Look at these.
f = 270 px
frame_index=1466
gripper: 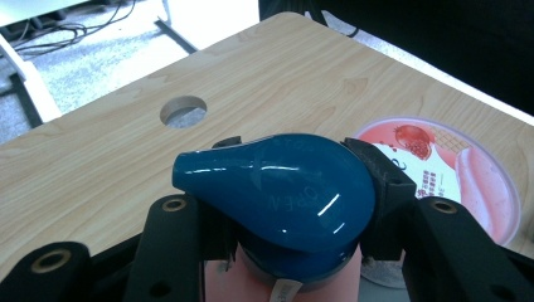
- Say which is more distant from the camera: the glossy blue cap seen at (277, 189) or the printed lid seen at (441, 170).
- The printed lid is farther.
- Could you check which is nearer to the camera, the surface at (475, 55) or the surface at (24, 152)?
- The surface at (24, 152) is nearer.
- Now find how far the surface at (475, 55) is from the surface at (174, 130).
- About 1100 mm, straight-line.
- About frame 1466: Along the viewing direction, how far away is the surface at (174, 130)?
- Maybe 277 mm.
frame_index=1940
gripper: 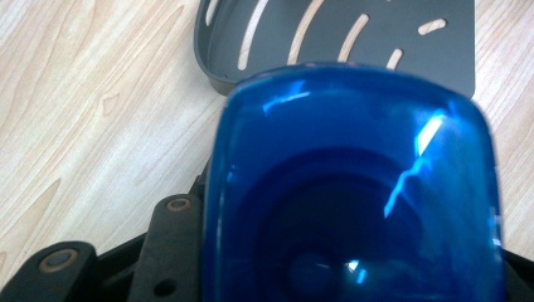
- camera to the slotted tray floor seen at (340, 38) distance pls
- Close to 227 mm.
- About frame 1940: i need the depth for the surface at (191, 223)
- Maybe 69 mm.
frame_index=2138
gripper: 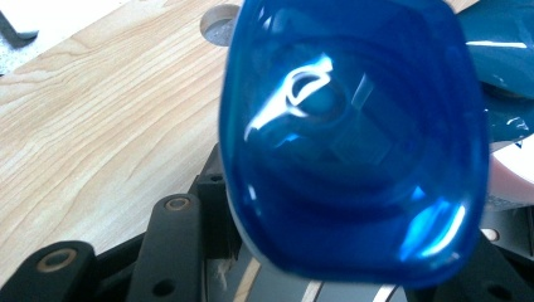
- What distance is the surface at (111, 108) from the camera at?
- Around 217 mm.
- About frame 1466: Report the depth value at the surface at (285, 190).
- About 68 mm from the camera.
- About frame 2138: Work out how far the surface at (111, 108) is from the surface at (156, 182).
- It comes to 74 mm.
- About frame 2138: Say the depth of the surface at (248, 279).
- Around 177 mm.
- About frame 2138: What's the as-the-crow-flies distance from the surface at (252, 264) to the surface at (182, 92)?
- 144 mm
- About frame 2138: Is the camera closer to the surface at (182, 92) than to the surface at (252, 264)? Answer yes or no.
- No
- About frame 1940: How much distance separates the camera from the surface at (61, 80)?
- 227 mm from the camera.
